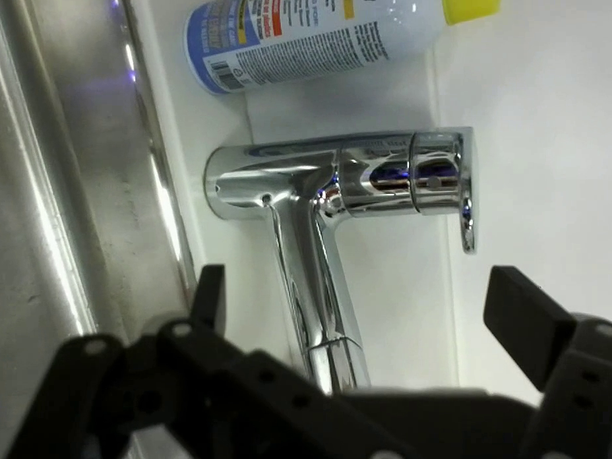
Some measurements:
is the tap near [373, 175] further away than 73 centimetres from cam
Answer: No.
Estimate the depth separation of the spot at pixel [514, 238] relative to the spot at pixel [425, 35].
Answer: 9.8 centimetres.
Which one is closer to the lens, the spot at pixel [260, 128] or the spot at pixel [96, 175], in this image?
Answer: The spot at pixel [96, 175].
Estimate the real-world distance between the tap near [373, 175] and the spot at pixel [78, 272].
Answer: 24.4 centimetres.
